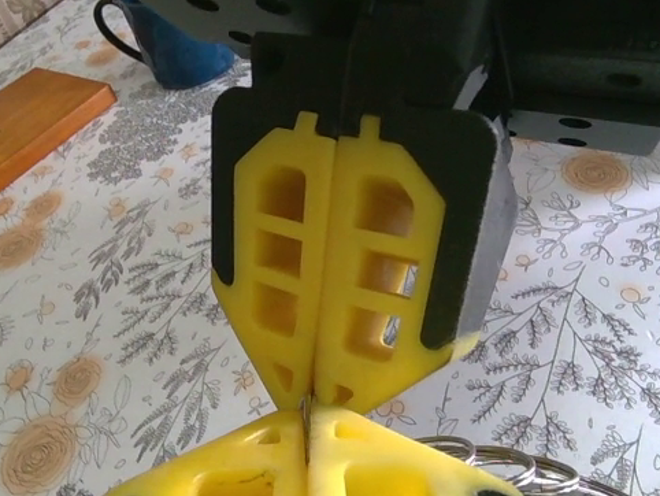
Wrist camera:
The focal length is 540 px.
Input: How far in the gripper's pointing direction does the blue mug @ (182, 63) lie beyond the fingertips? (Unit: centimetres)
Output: 42.8 centimeters
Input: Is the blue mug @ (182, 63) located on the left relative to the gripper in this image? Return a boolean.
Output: true
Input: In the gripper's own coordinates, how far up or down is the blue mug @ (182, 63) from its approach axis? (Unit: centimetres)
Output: 0.5 centimeters up
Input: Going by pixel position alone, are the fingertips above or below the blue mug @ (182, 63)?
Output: below
